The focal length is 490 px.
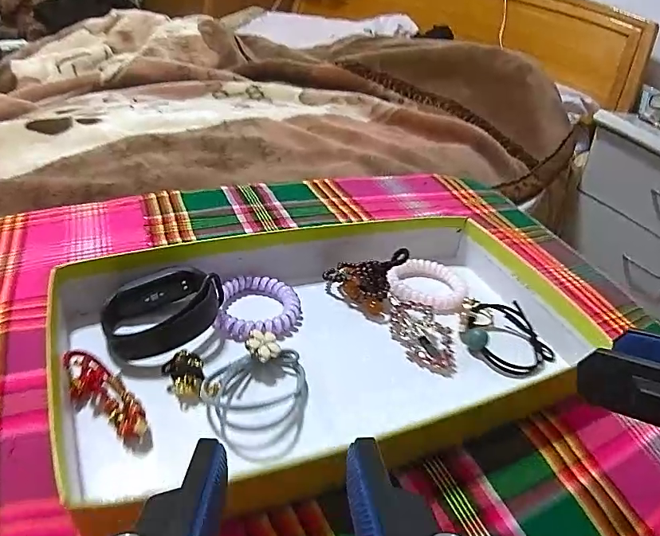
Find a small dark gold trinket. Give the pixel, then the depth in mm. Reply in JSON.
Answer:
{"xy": [186, 372], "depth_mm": 212}

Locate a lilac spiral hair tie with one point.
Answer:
(259, 304)

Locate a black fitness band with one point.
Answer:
(159, 312)

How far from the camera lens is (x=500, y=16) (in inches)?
50.16

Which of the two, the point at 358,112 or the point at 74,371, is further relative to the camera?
the point at 358,112

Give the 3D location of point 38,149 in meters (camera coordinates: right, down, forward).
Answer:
(-0.407, -0.181, 0.594)

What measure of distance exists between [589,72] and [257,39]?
0.96 m

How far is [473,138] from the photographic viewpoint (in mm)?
810

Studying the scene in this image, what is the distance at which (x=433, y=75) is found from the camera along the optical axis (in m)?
0.94

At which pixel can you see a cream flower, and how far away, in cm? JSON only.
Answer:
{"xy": [257, 394], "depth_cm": 22.1}

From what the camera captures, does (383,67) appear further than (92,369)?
Yes

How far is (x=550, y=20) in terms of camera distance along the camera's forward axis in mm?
1154

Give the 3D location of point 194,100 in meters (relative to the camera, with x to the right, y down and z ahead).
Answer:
(-0.250, -0.325, 0.874)

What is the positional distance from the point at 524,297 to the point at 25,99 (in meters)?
0.96

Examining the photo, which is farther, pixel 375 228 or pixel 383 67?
pixel 383 67

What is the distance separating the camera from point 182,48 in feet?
3.71

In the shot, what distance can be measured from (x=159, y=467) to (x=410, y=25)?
160.4 centimetres

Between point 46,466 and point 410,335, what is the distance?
20.0 centimetres

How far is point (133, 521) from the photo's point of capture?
137 millimetres

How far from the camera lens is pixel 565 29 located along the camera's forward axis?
1128 millimetres

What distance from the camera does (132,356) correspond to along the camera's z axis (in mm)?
219
